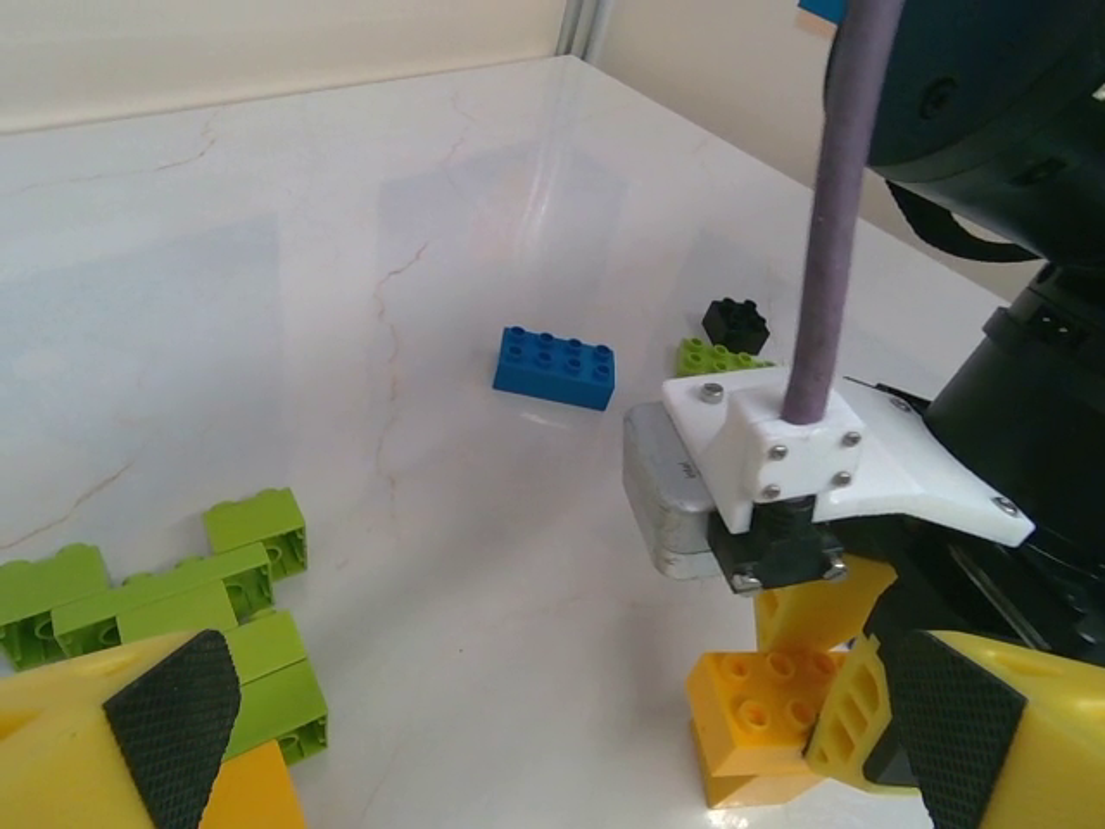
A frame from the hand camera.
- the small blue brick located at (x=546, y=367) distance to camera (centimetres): 35.9
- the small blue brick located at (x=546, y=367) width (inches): 1.4
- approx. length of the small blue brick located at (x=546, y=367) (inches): 2.4
